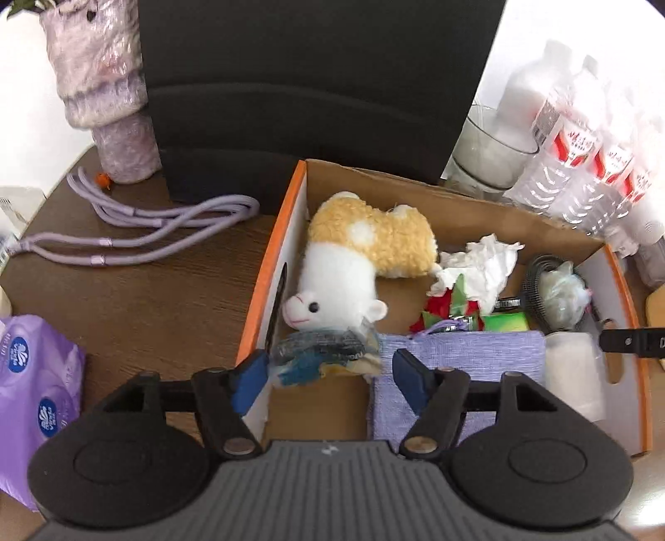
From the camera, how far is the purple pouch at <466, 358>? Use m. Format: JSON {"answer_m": 0.192}
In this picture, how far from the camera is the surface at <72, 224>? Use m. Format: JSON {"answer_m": 0.261}
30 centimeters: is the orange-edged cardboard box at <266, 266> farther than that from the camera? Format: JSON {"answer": false}
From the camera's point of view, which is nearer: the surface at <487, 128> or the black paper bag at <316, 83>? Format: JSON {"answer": "black paper bag at <316, 83>"}
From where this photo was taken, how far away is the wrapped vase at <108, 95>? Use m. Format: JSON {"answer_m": 0.196}
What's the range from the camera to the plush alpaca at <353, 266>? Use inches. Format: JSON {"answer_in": 8.2}
